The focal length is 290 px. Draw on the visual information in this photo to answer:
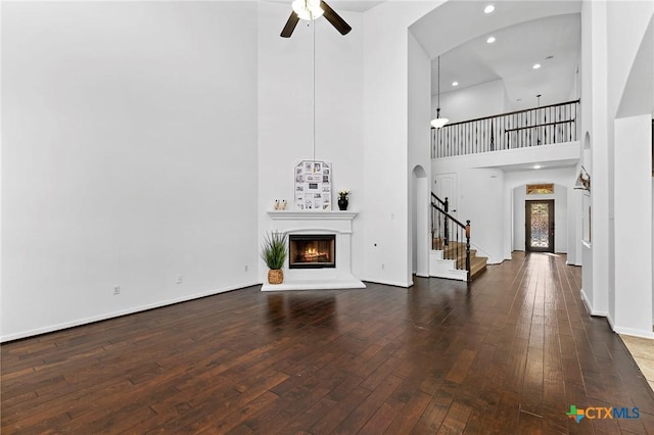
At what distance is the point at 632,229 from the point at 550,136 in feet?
21.0

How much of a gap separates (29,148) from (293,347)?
147 inches

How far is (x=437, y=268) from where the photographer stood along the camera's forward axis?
256 inches

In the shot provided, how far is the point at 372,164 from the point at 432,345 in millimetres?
3942

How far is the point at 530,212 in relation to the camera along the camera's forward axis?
1268cm

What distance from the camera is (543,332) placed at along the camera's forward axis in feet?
11.2

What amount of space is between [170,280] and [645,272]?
243 inches

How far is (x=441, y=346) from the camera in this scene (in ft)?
9.93

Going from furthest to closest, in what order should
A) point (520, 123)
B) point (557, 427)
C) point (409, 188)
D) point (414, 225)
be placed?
1. point (520, 123)
2. point (414, 225)
3. point (409, 188)
4. point (557, 427)

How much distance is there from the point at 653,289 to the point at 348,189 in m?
4.60

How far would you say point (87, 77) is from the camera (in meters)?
3.76

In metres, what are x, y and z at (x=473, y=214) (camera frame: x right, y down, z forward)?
(4.38, -0.08, 8.81)

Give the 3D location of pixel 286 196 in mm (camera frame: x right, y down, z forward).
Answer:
(-823, -427, 6008)

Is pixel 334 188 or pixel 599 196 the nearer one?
pixel 599 196

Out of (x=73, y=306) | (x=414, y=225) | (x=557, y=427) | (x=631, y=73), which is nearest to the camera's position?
(x=557, y=427)

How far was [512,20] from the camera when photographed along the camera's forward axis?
18.9 ft

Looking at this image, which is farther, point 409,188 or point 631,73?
point 409,188

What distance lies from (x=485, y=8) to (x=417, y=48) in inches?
51.8

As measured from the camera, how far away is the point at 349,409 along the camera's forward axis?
79.8 inches

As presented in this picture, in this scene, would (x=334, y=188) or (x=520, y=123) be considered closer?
(x=334, y=188)

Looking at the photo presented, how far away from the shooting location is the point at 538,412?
2.01 metres

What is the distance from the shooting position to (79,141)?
12.1 ft

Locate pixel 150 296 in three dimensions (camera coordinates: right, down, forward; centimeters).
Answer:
(-260, 117, 434)
